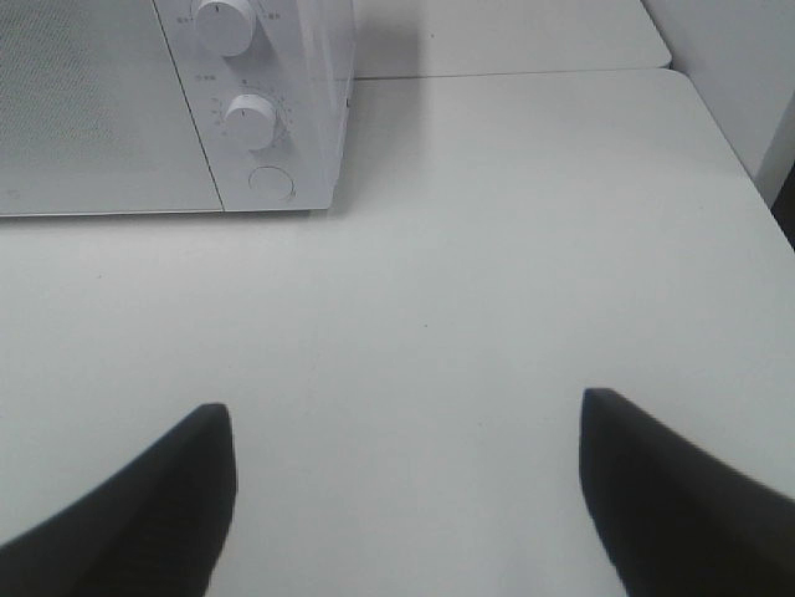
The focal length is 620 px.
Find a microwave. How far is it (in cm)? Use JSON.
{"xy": [144, 106], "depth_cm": 44.9}
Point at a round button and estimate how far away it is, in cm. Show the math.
Location: (225, 21)
Endpoints: (195, 27), (255, 27)
Apparent span = 255 − 195 = 60 px
True span ≈ 3.7 cm
Distance = focal length × true span / apparent span = 620 × 3.7 / 60 = 38.2 cm
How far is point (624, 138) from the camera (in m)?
0.60
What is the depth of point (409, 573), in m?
0.34
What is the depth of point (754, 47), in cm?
52.1
